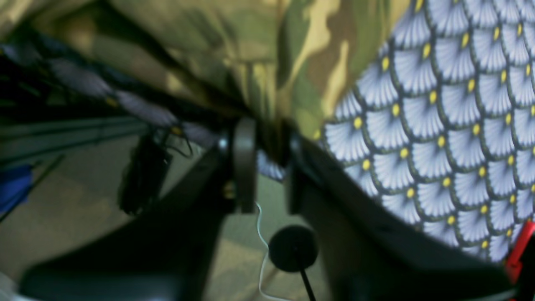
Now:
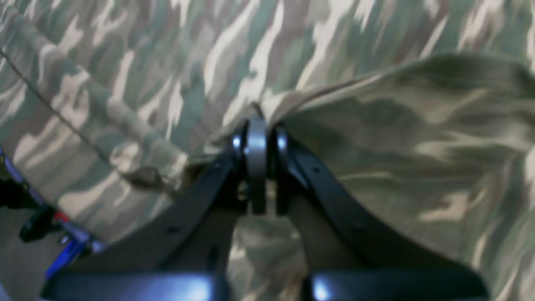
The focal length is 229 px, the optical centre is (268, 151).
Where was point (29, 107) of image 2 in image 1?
out of view
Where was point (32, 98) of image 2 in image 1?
out of view
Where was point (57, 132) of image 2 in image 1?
out of view
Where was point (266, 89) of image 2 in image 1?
out of view
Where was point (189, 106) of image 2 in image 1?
out of view
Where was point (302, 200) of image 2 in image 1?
on the gripper
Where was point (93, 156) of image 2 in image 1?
out of view
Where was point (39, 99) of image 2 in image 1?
out of view
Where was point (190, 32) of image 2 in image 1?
out of view
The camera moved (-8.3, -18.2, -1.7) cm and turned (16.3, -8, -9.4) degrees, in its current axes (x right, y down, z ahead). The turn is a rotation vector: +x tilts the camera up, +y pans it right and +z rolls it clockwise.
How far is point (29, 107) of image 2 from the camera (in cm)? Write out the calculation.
In image 1: out of view, so can't triangulate
Estimated depth ≈ 19.5 cm
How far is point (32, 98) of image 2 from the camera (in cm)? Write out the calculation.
In image 1: out of view, so can't triangulate
Estimated depth ≈ 19.6 cm
